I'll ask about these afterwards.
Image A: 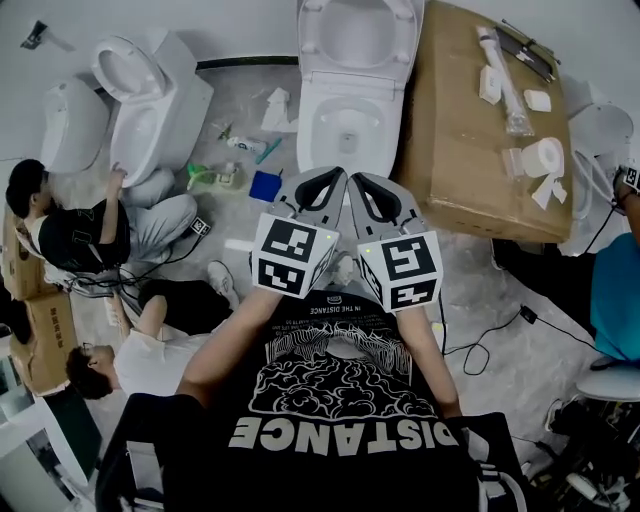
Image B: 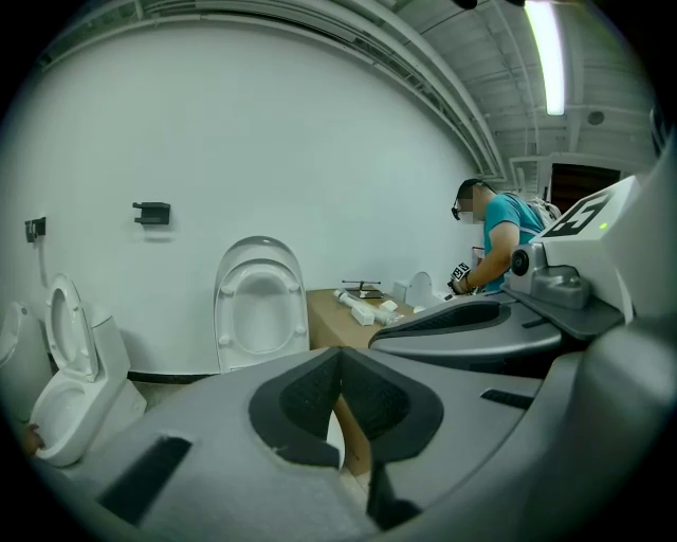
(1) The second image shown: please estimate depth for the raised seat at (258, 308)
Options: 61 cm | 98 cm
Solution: 61 cm
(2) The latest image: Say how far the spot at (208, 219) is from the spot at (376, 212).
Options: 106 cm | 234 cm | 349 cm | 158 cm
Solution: 106 cm
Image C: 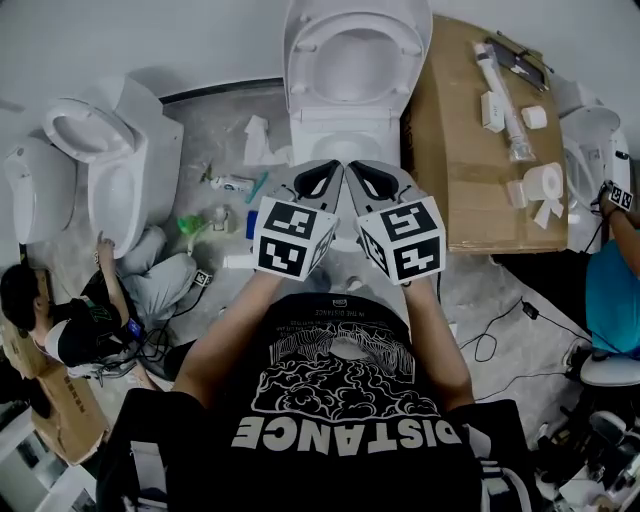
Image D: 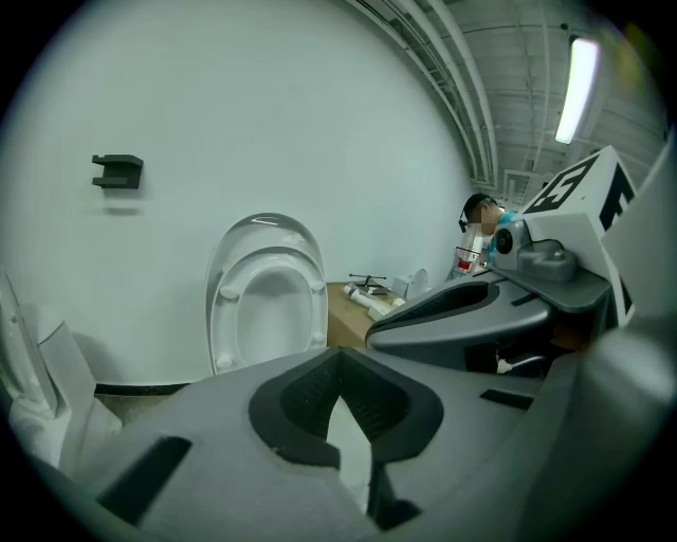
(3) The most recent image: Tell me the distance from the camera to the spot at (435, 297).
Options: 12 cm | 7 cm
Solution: 12 cm
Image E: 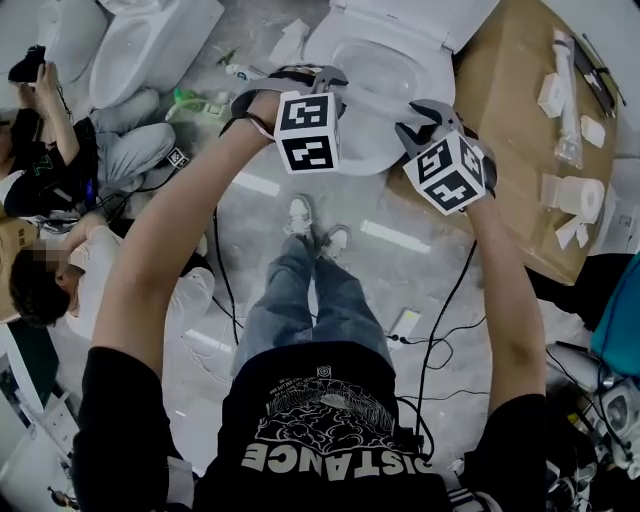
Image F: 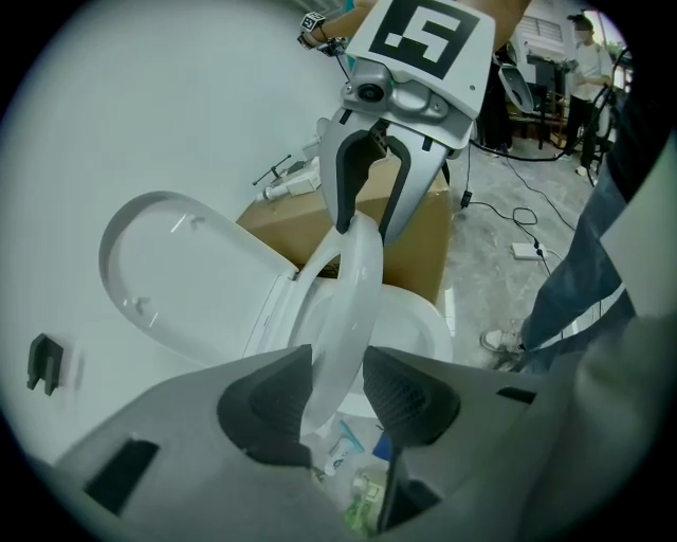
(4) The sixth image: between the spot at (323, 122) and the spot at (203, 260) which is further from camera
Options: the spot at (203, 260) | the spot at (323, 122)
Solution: the spot at (323, 122)
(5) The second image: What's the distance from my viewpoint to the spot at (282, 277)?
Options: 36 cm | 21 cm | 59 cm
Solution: 59 cm
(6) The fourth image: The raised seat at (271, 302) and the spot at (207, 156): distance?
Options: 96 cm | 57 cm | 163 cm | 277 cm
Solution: 57 cm
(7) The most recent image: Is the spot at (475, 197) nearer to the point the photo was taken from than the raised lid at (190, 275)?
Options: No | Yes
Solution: No
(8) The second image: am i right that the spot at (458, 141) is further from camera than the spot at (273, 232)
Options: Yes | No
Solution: Yes
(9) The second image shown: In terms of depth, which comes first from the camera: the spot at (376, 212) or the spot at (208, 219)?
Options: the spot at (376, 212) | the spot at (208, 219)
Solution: the spot at (208, 219)
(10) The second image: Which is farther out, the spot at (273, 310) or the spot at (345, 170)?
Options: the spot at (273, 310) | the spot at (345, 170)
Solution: the spot at (345, 170)
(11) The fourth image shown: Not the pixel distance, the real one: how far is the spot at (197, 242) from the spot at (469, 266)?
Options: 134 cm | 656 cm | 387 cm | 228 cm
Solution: 387 cm
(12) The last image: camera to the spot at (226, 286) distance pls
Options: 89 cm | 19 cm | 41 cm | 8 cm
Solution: 41 cm
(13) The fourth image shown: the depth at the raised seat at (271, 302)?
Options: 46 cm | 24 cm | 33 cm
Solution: 46 cm
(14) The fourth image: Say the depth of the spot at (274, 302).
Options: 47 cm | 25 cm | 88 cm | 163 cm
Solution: 47 cm
